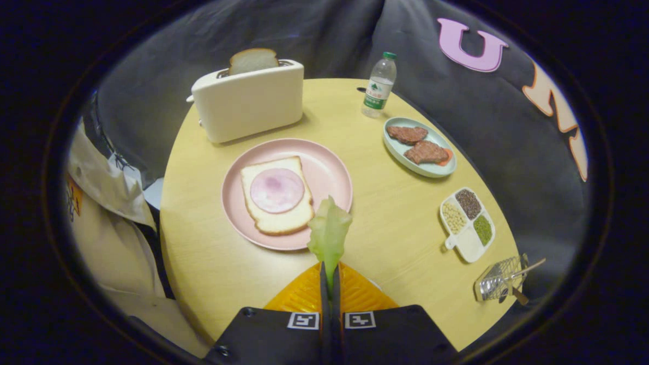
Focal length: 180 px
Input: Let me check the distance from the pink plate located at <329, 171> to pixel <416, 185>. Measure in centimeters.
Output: 18.0cm or so.
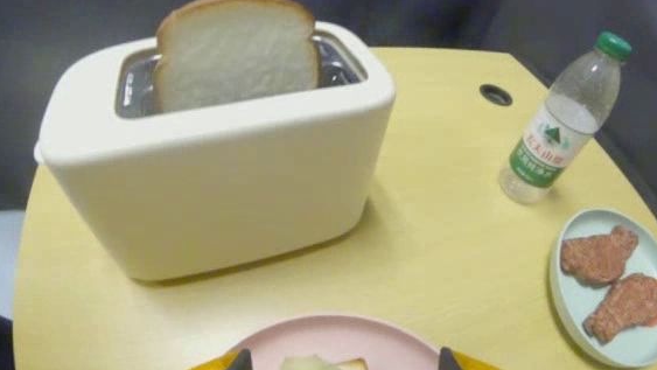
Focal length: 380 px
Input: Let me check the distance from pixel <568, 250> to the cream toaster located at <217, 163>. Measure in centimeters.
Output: 32.9cm or so.
